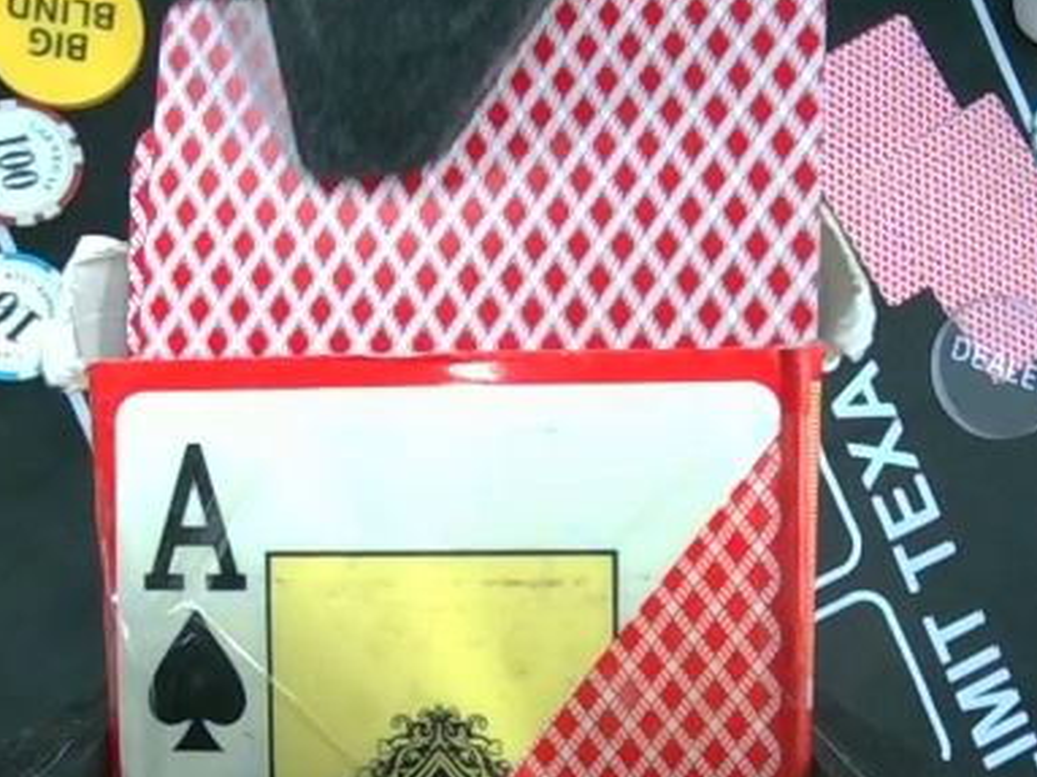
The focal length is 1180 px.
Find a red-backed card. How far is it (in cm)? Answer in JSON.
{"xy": [602, 228], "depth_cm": 10.3}
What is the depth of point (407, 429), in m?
0.104
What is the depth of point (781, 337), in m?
0.102
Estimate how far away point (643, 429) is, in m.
0.101
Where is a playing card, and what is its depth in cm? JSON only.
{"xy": [402, 540], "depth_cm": 10.4}
